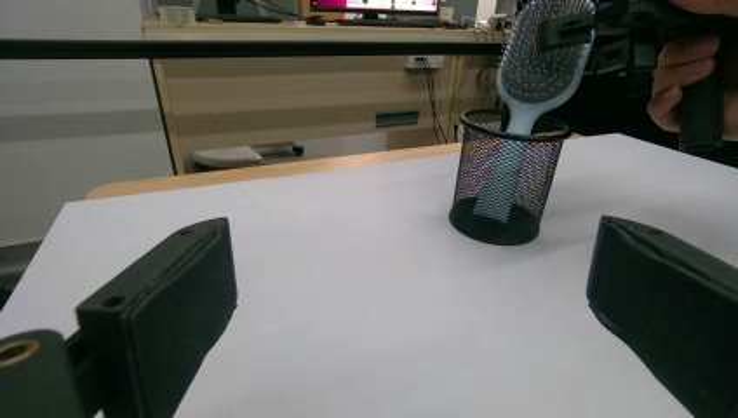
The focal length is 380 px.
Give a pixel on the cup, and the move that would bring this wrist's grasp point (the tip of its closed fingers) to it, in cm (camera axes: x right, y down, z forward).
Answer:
[502,187], offset (9.6, -2.3, 18.7)

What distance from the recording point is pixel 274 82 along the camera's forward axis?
1.367 meters

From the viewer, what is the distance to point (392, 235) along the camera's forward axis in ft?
1.080

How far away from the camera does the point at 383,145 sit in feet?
7.711

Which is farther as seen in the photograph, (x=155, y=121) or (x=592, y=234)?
(x=155, y=121)

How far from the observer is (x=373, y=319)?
9.35 inches

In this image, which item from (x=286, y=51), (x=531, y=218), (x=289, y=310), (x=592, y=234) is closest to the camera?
(x=289, y=310)

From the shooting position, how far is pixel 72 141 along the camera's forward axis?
1149 mm

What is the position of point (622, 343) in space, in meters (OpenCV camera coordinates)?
(0.154, 0.082, 0.225)

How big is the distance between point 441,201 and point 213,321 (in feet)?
1.101

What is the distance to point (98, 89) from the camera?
1130mm

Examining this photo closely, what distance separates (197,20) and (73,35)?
381mm

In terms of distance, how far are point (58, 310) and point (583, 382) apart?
0.310 metres

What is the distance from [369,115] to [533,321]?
140.9 cm

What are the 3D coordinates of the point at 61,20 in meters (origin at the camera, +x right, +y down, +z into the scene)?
(-0.832, -0.512, 1.018)

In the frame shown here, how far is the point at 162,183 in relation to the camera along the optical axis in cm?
45.4

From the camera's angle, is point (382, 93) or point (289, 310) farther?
point (382, 93)

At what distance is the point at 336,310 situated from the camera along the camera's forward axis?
0.243 m
